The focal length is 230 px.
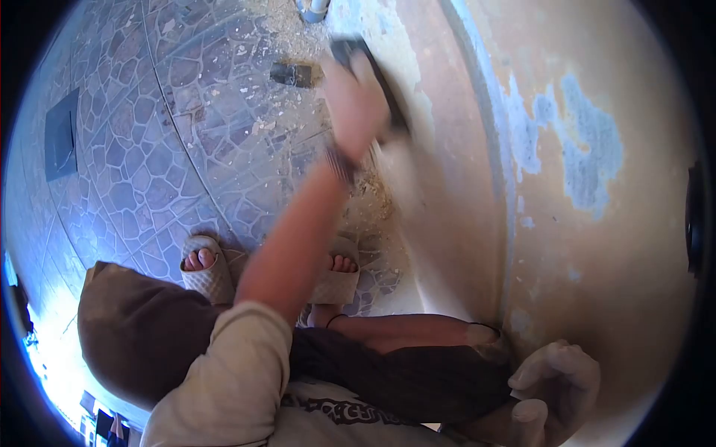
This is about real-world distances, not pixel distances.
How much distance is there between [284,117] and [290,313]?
0.304m

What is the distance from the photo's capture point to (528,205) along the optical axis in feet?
0.409

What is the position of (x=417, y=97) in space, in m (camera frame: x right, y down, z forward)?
(0.064, -0.121, 0.196)

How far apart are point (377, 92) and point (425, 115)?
53mm

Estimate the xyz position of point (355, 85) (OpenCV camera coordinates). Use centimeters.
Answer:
(0.2, -13.6, 20.5)

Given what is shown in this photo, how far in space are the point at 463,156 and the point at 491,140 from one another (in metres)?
0.038

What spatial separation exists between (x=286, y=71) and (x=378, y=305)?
0.569 metres

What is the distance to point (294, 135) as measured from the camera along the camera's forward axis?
365 millimetres

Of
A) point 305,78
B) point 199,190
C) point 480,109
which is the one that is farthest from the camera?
point 199,190

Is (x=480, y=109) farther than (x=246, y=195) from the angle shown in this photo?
No

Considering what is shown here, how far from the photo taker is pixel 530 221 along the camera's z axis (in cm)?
12.8

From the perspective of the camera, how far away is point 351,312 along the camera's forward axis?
555mm

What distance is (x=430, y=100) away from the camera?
0.182 m

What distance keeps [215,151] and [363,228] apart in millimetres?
324

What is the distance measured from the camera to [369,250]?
0.496 meters

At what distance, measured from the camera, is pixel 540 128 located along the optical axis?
88mm

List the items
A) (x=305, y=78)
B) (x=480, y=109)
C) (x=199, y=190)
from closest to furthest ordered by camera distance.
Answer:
(x=480, y=109) → (x=305, y=78) → (x=199, y=190)

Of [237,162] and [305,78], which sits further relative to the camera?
[237,162]

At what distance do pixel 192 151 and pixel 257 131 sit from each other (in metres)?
0.131

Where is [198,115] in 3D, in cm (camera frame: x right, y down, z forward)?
(-27.1, -18.3, 30.3)

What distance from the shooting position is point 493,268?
0.202 metres

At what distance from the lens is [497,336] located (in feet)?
0.650

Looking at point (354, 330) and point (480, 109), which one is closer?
point (480, 109)
